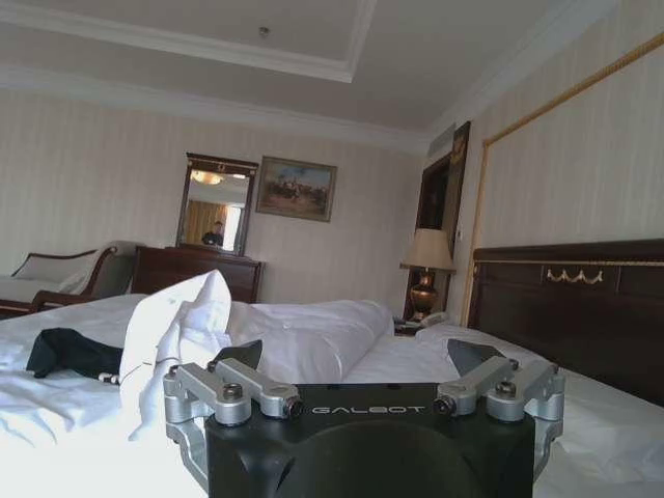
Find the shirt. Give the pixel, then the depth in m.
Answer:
(67, 354), 0.982 m

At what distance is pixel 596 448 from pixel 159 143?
444.6 cm

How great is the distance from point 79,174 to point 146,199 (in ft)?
2.382

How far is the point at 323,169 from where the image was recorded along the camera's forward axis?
443.9 centimetres

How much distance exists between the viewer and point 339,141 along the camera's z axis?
4465mm

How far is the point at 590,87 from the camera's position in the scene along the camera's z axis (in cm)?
191.1

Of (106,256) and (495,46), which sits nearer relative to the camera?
(495,46)

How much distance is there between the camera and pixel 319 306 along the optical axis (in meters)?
1.755

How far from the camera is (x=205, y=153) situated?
4332 millimetres

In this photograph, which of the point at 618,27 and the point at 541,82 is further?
the point at 541,82

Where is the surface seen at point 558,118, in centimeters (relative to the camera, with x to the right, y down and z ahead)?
(117.9, -70.9, 213.0)

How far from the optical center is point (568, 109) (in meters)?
2.060

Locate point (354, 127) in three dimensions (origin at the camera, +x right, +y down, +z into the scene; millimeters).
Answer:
(226, -1389, 4475)

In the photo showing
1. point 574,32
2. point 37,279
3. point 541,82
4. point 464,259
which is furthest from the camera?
point 37,279

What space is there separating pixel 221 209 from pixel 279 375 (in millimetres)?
3579

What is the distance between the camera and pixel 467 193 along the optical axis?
3.206 m

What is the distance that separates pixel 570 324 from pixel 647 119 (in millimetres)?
863

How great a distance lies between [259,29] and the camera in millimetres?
3069
